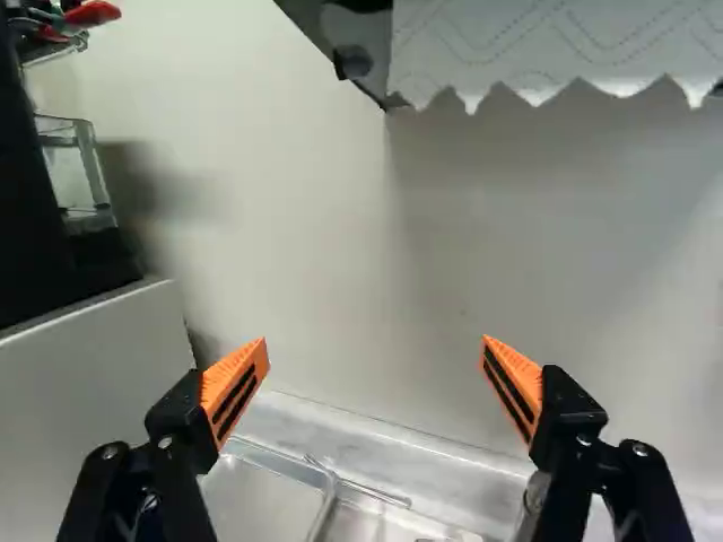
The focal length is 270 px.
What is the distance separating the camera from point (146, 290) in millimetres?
338

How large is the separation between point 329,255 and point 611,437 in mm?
412

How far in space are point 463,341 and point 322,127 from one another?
304 mm

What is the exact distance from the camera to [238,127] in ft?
1.11

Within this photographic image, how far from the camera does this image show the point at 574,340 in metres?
0.29

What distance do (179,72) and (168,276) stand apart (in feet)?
1.01

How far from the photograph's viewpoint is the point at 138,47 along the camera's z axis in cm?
34.7

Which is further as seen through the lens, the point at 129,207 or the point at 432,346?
the point at 129,207

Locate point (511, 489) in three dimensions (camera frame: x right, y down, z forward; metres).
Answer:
(0.185, 0.277, 0.353)

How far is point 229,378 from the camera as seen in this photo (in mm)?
135

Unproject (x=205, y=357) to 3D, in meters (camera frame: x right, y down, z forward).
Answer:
(-0.315, 0.144, 0.508)

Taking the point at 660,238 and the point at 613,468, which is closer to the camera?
the point at 613,468

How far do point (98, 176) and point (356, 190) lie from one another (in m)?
0.32

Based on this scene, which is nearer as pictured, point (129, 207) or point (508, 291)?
point (508, 291)

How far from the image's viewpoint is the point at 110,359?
303 mm

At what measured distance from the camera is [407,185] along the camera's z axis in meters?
0.30

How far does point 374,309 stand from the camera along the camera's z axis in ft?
1.18
